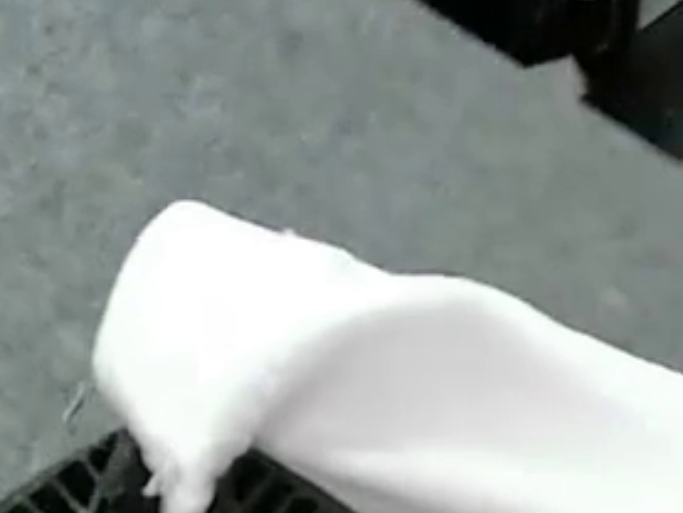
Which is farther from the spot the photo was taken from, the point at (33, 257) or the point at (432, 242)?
point at (432, 242)
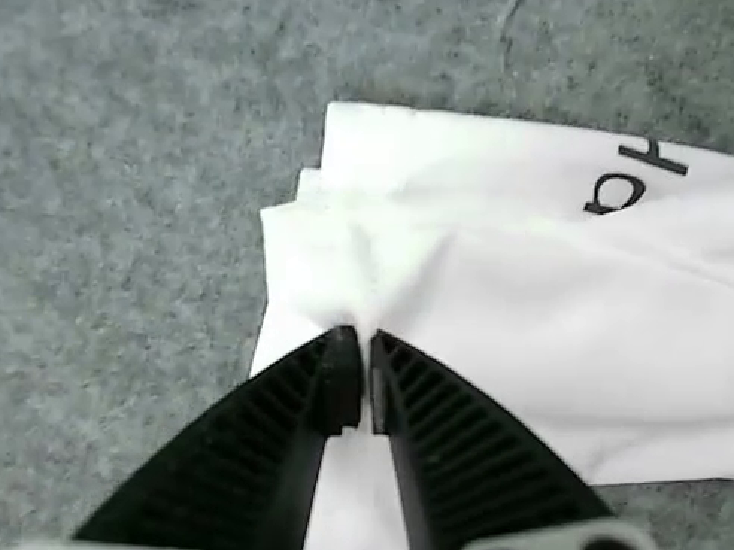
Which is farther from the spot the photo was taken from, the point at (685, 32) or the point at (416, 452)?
point at (685, 32)
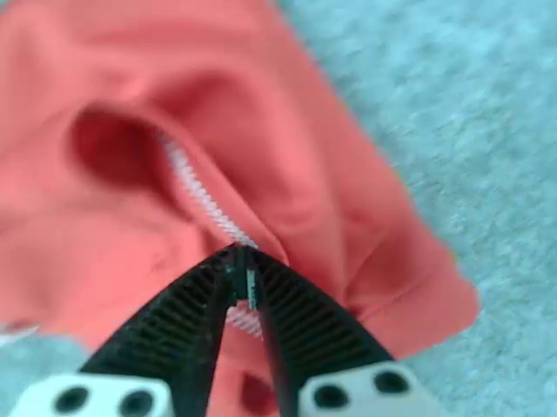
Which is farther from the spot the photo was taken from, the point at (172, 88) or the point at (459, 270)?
point at (459, 270)
